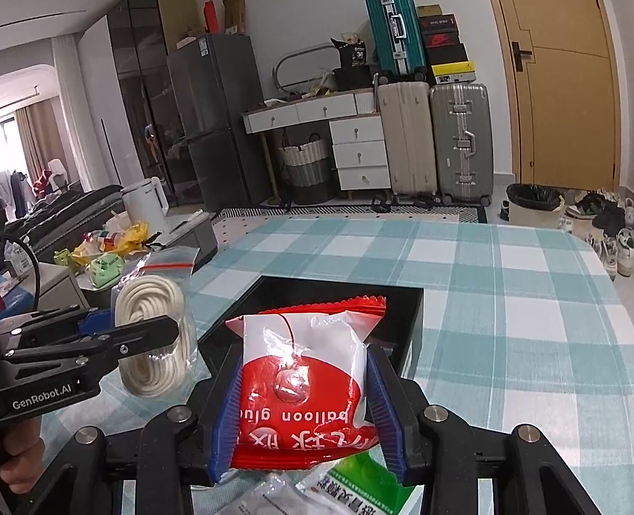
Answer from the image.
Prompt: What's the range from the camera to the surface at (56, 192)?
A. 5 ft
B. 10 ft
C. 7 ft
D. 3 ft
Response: B. 10 ft

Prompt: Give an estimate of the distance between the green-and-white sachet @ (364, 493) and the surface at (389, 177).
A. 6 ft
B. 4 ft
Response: A. 6 ft

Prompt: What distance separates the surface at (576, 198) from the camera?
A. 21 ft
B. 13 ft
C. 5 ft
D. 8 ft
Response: C. 5 ft

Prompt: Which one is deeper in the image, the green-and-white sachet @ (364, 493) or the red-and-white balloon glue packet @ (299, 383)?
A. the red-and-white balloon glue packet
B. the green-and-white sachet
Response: B. the green-and-white sachet

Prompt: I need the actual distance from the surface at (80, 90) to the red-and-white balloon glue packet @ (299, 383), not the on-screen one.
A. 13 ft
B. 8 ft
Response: A. 13 ft

